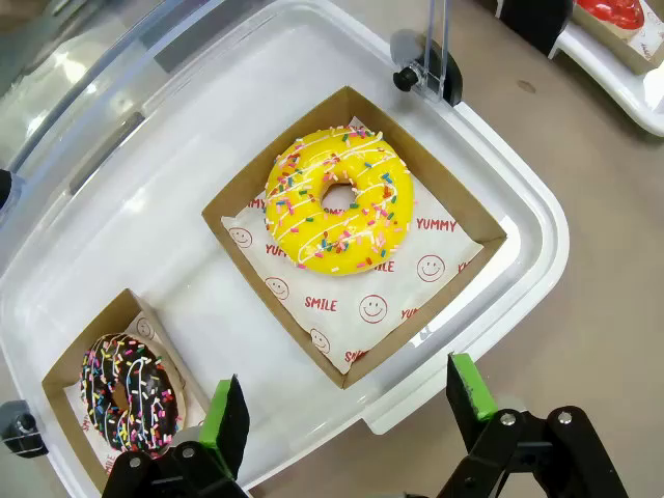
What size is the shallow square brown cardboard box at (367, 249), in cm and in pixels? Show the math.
Actual size ≈ 14.7 cm
Opposite edges: (270, 143), (430, 319)
Size in the image = sqrt((430 - 270)^2 + (319 - 143)^2) = 238 px
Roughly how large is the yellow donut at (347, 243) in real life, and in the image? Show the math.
Actual size ≈ 9.1 cm
Opposite edges: (339, 127), (339, 274)
Size in the image = 274 - 127 = 147 px
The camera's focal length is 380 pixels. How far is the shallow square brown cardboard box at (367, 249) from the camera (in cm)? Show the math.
Distance from the camera = focal length * actual size / size in the image = 380 * 14.7 / 238 = 23.5 cm
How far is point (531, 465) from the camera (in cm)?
8.4
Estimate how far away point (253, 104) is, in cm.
27.7
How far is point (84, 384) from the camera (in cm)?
22.4
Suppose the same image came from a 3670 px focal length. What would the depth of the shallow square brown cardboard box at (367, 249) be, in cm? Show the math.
Distance from the camera = focal length * actual size / size in the image = 3670 * 14.7 / 238 = 226.7 cm
